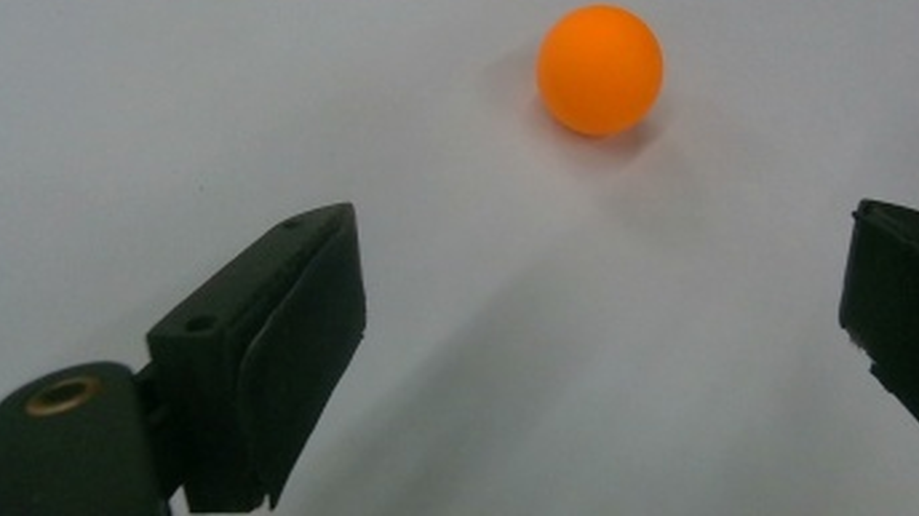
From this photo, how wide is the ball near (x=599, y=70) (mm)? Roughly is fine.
39 millimetres.

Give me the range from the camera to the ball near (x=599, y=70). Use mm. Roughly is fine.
167 millimetres.

